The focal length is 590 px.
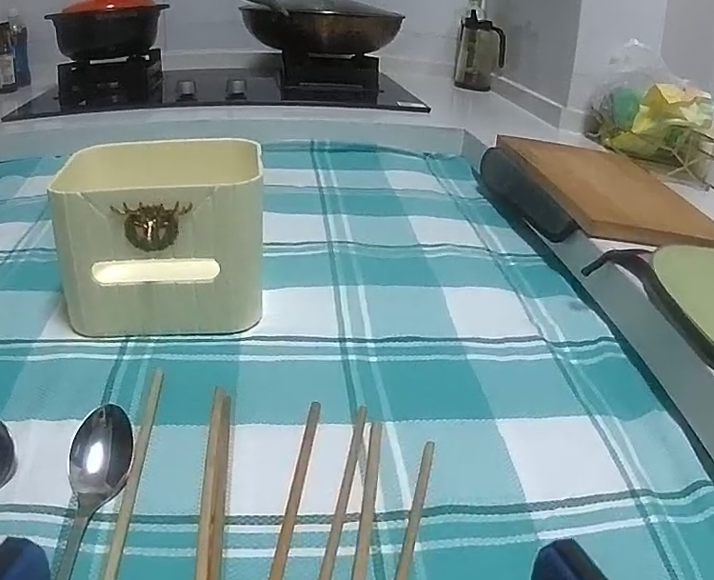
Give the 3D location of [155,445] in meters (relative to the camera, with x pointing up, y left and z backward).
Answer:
(-0.095, 0.125, -0.340)

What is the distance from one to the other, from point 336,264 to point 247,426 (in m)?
0.236

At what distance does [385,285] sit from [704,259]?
32.5 centimetres

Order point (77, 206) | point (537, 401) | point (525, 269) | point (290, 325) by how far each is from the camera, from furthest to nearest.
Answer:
point (525, 269) > point (290, 325) > point (537, 401) > point (77, 206)

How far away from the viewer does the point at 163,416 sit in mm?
363

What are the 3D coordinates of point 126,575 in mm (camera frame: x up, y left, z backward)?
(-143, 115, -254)

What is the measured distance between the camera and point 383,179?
2.650ft

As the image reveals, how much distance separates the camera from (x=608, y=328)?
510 millimetres

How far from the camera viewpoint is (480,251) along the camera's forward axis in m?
0.625

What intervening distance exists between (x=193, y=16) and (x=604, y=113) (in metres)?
0.947

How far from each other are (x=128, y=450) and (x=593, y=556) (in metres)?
0.280

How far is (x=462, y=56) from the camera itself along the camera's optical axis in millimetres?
1310

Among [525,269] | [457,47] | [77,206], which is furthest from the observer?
[457,47]

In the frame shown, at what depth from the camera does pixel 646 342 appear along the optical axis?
44.7 cm

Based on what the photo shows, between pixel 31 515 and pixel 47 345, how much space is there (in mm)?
178

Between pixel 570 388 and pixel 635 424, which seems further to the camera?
pixel 570 388

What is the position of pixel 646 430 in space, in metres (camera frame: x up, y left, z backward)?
(-0.098, -0.221, -0.393)

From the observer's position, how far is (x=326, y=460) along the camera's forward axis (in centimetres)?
34.5

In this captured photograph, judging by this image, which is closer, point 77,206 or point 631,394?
point 77,206

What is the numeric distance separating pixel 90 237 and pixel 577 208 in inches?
17.90

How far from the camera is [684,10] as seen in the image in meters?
0.867

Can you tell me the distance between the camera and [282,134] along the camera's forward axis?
0.875 meters

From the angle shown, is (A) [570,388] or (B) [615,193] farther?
(B) [615,193]
